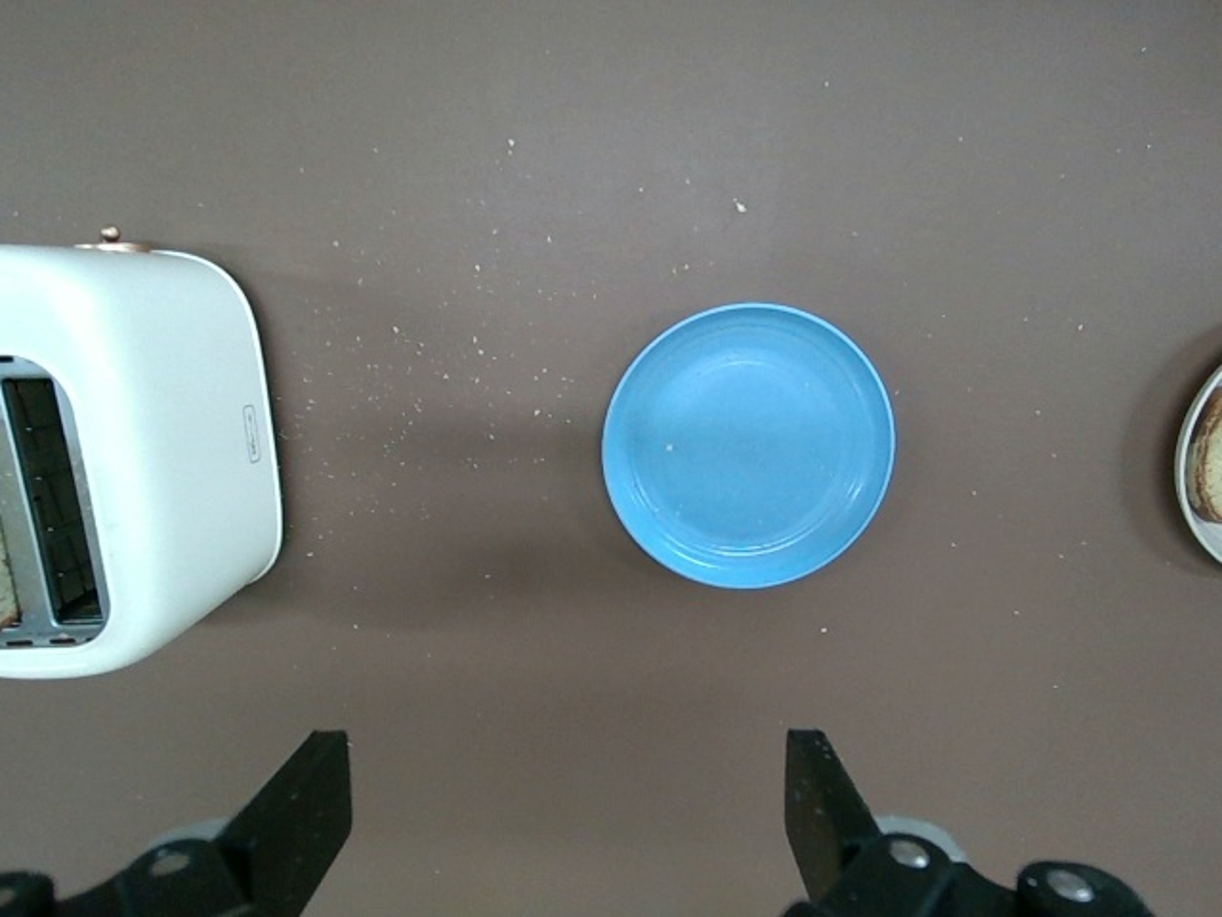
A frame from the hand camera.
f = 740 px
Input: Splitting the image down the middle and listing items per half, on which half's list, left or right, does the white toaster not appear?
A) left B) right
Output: B) right
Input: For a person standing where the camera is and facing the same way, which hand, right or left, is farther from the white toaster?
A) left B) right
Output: B) right
